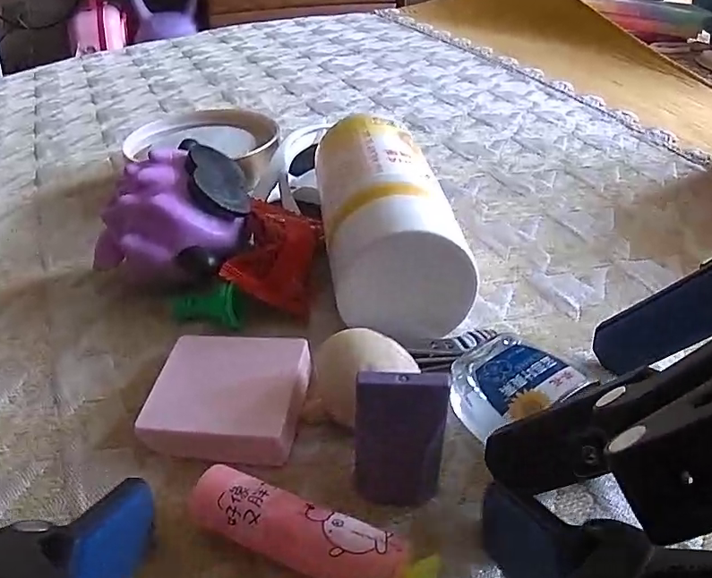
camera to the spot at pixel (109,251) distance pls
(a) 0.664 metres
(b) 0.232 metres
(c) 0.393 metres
(b) 0.232 metres
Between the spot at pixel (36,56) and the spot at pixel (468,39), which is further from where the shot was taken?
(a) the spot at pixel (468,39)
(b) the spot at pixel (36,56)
(b) the spot at pixel (36,56)
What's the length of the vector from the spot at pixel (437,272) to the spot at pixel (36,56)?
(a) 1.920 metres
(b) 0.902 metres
(a) 1.920 metres
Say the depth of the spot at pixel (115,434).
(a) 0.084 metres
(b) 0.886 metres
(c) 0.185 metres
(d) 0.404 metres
(c) 0.185 metres
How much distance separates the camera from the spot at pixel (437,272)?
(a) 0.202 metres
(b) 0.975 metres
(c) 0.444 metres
(a) 0.202 metres
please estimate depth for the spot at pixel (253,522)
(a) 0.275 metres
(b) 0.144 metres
(b) 0.144 metres
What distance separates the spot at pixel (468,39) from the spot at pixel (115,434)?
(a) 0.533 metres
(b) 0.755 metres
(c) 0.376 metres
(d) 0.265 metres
(a) 0.533 metres
